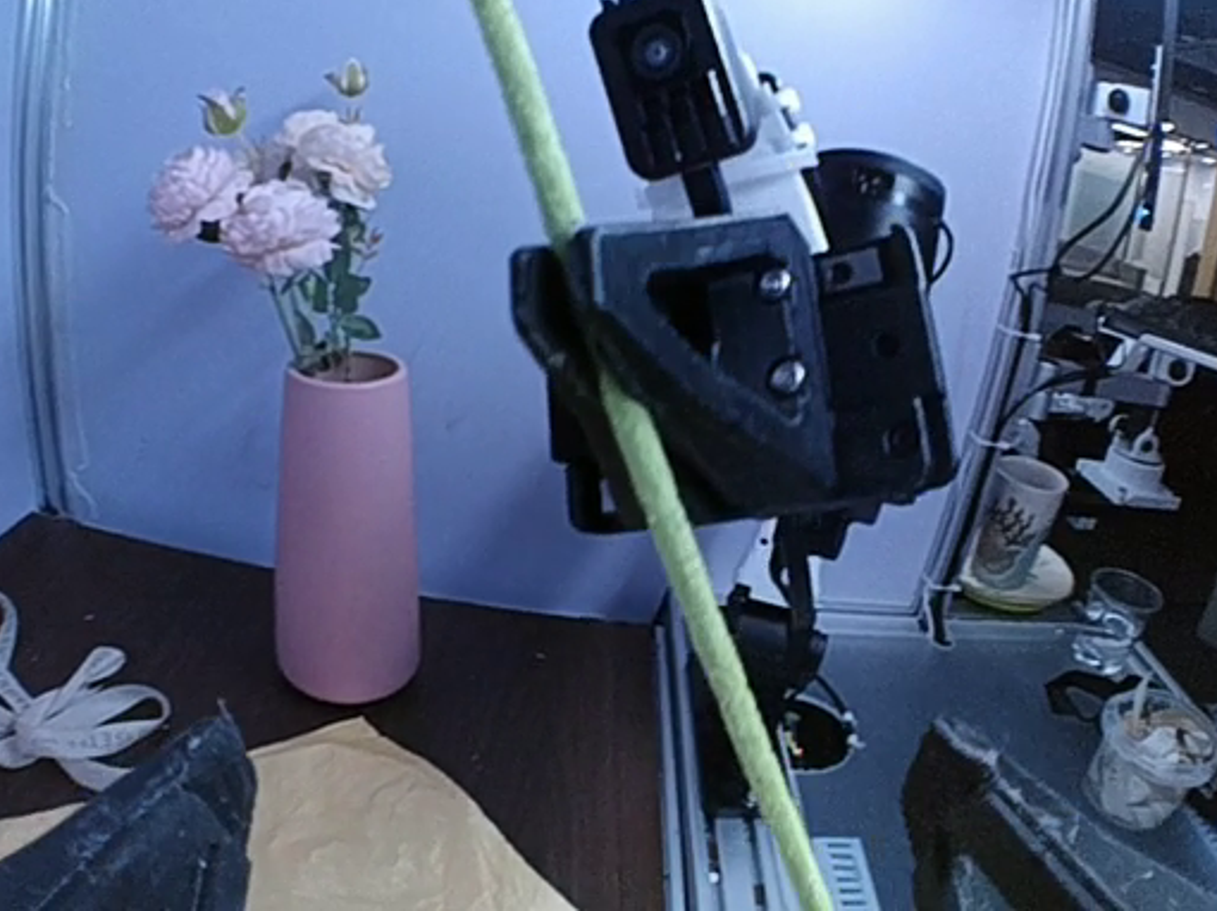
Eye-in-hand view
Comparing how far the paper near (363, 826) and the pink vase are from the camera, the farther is the pink vase.
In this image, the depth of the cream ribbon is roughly 47.0 centimeters.
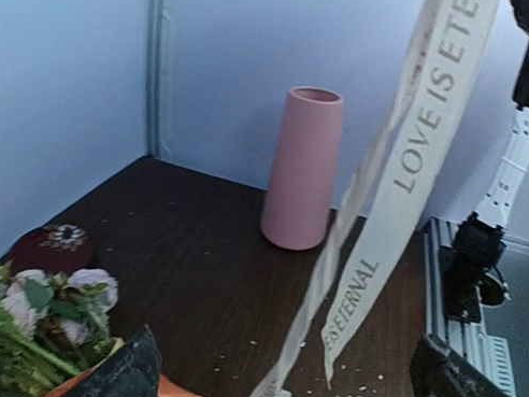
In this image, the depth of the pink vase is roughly 59.0 centimeters.
